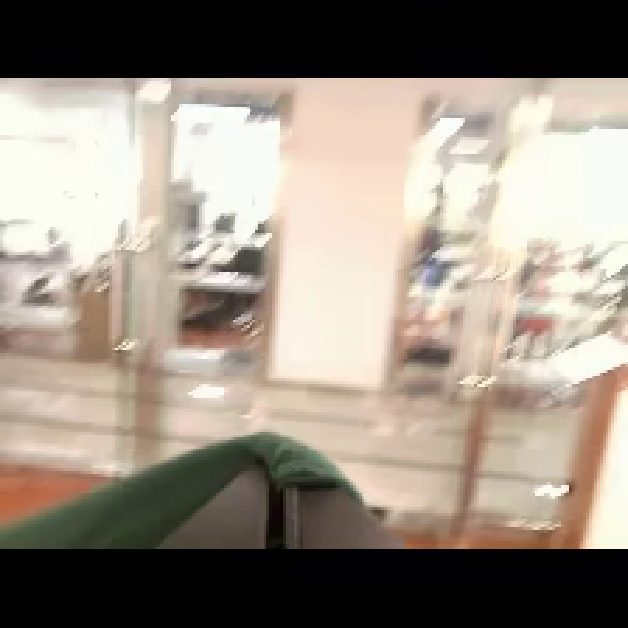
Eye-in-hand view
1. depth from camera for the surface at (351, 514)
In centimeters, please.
15.0
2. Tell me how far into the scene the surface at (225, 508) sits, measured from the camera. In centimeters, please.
15.2
